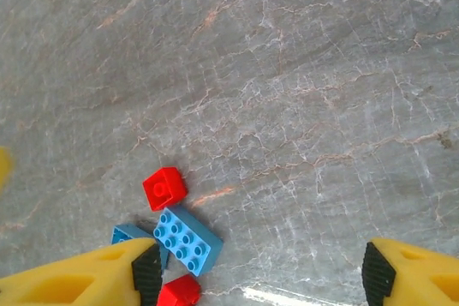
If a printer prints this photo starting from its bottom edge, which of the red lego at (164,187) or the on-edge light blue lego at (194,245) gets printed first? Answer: The on-edge light blue lego
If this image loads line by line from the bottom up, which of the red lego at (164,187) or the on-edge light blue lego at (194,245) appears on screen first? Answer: The on-edge light blue lego
